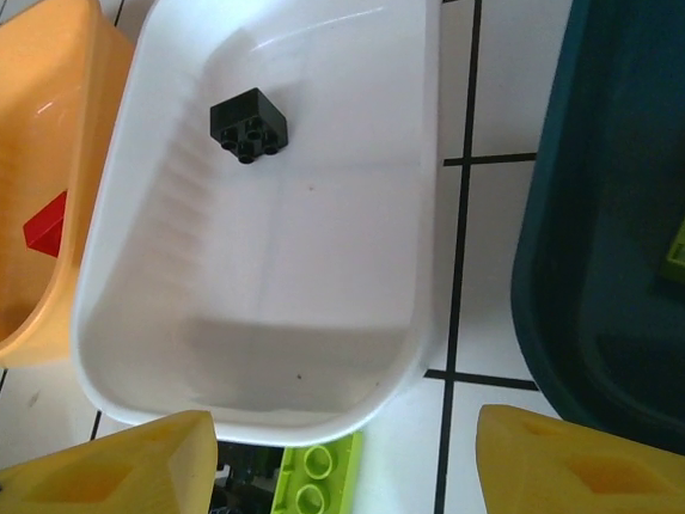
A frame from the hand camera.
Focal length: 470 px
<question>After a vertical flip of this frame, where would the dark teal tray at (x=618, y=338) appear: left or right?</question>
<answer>right</answer>
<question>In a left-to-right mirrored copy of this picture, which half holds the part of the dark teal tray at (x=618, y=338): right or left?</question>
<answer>left</answer>
